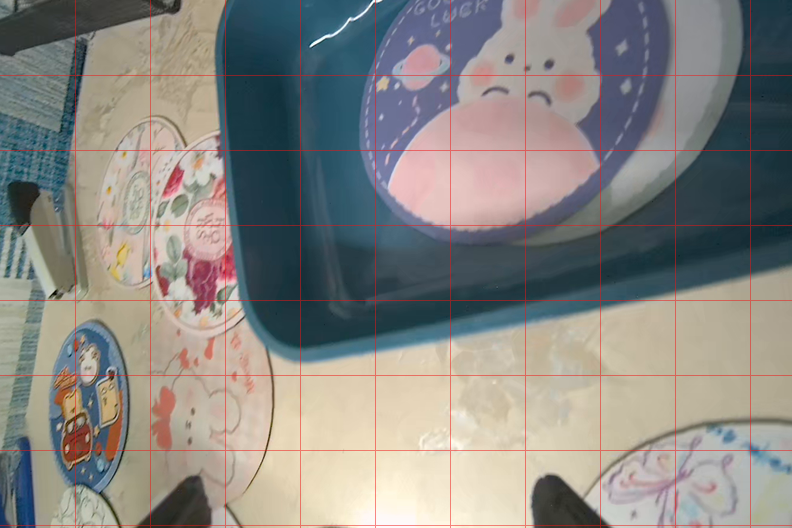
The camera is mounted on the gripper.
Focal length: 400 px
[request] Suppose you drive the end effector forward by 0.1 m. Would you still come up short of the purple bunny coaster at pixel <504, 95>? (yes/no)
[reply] yes
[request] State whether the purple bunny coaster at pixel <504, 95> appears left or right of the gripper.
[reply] right
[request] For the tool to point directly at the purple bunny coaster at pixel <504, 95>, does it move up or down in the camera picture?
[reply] up
